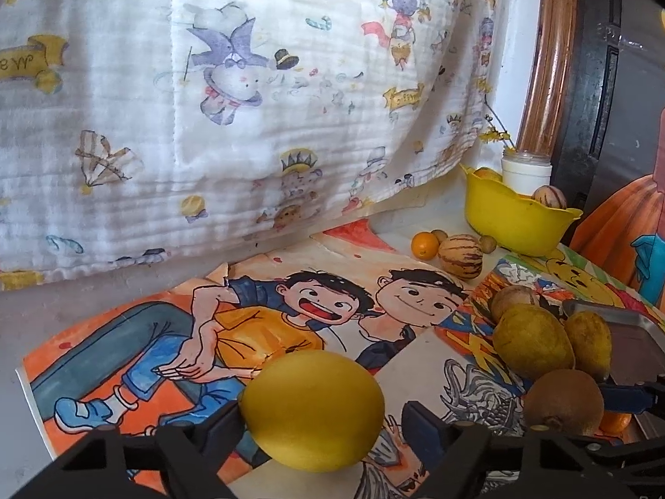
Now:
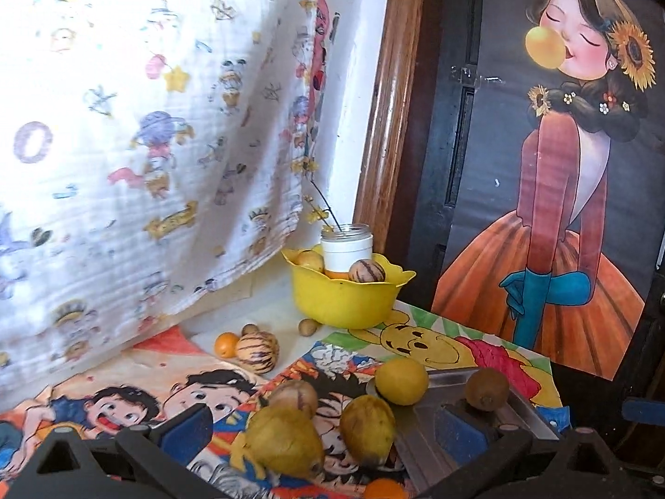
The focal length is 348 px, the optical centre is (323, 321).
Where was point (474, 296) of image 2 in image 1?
[607, 250]
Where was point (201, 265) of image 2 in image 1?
[403, 157]
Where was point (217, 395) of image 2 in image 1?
[430, 294]
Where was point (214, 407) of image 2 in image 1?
[433, 305]
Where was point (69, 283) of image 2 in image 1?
[305, 127]
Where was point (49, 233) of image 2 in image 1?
[296, 59]
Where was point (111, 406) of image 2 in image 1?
[312, 292]
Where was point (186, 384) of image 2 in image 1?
[392, 278]
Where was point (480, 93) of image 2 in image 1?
[623, 55]
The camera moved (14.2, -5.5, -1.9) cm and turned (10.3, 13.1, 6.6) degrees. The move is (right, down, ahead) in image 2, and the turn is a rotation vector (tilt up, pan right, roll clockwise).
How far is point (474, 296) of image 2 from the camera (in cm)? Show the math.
Match in image 1: (607, 250)
Lens distortion: too large to triangulate
Estimated depth ≈ 83.7 cm
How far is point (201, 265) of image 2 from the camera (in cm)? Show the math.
Match in image 1: (403, 157)
Lens distortion: too large to triangulate
Estimated depth ≈ 42.2 cm
